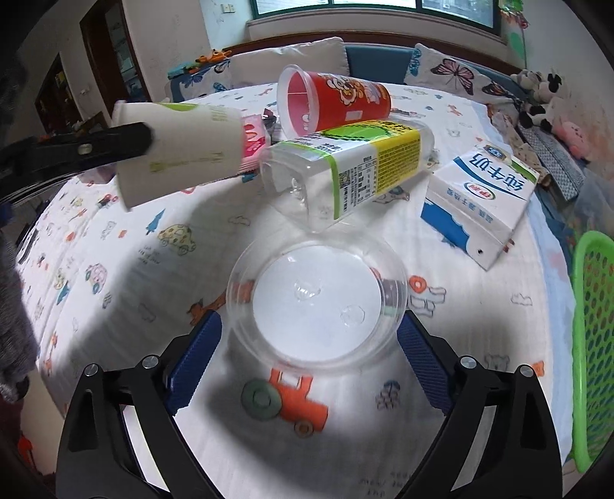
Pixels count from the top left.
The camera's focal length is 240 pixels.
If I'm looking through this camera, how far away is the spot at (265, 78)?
About 93.0 cm.

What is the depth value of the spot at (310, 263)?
About 14.9 cm.

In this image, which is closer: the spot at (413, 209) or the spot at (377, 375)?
The spot at (377, 375).

